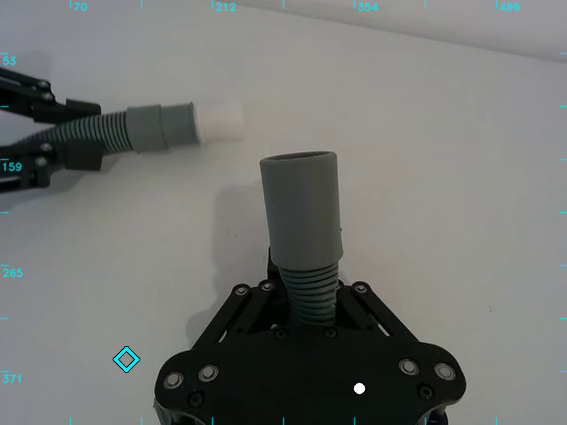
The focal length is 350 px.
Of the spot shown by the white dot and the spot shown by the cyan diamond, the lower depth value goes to the spot shown by the white dot.
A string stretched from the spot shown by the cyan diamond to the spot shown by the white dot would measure 95 mm.
